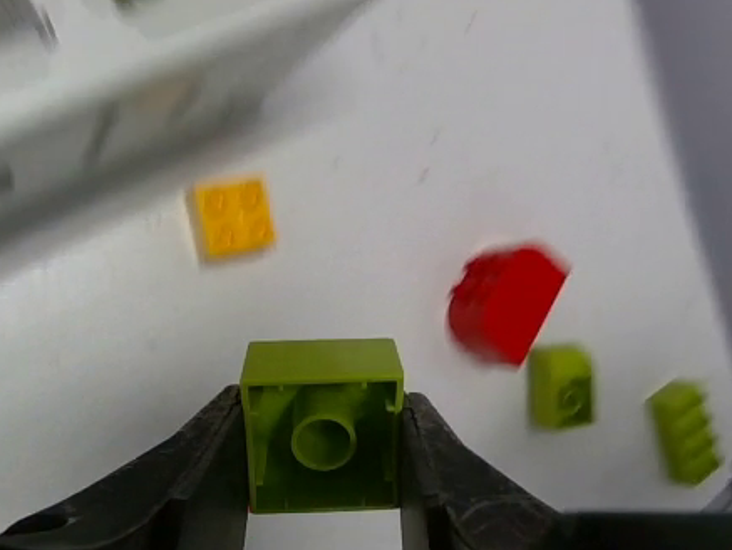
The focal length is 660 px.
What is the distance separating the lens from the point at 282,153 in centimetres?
32.0

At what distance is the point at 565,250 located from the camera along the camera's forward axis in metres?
0.405

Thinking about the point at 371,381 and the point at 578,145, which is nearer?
the point at 371,381

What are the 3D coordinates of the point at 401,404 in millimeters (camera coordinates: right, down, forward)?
(7, 26, 130)

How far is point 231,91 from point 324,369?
0.500 feet

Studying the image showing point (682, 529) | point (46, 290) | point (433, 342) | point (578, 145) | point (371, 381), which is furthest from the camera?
point (578, 145)

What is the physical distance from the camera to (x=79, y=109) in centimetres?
15.8

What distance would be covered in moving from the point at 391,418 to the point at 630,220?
0.358 metres

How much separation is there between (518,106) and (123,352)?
10.15 inches

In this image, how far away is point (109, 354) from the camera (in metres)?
0.278

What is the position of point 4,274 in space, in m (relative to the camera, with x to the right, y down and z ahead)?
(-0.145, 0.000, 0.260)

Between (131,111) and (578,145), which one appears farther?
(578,145)

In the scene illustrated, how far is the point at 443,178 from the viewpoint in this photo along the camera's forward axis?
1.193 ft

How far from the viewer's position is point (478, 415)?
1.213ft

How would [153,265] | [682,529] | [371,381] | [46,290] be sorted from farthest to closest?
[153,265], [46,290], [371,381], [682,529]

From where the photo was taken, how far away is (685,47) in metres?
0.467

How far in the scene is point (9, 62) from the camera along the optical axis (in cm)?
14.9

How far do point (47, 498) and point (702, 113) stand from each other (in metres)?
0.473

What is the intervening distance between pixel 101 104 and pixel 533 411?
0.303m

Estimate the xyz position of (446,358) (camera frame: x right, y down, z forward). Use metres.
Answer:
(0.044, 0.046, 0.361)

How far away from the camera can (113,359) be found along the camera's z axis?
10.95 inches

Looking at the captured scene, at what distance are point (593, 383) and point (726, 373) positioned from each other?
0.162m

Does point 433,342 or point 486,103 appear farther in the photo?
point 486,103
